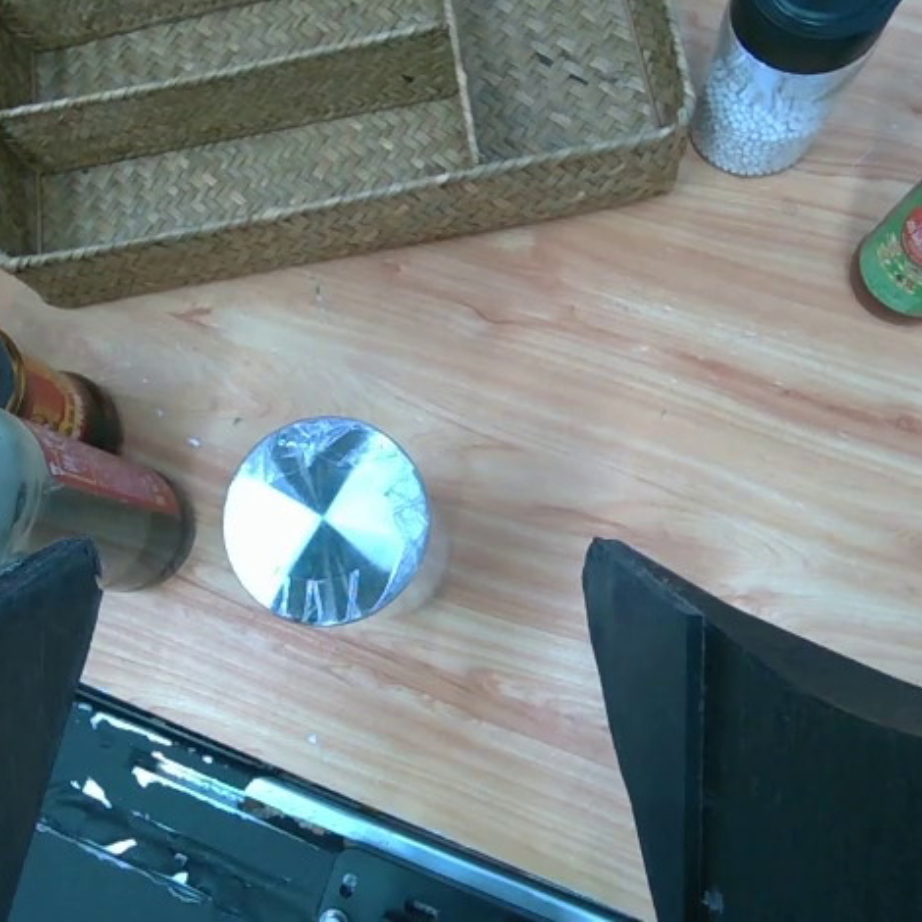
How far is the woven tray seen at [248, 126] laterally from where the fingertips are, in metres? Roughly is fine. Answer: left: 0.06
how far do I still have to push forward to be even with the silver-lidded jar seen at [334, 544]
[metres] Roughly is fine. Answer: 0.07
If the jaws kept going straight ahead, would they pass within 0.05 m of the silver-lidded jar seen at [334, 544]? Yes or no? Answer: No.
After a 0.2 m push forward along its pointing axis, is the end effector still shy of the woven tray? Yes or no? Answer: Yes.
